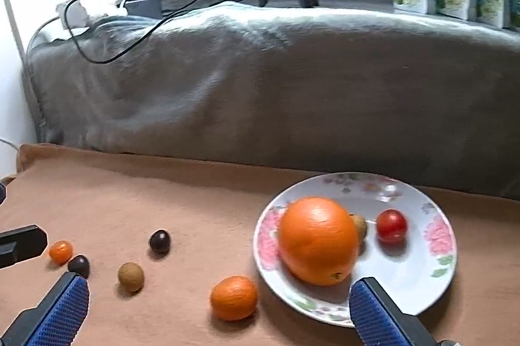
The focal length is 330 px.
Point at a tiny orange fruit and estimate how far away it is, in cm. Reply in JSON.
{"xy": [233, 297], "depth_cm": 23.2}
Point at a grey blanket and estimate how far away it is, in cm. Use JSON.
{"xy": [435, 102], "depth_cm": 25.0}
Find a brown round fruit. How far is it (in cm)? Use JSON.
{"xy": [130, 276], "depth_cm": 27.8}
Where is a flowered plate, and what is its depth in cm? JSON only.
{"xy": [415, 273], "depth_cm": 22.6}
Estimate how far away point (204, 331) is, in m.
0.239
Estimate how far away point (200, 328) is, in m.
0.242
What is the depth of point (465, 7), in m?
0.291
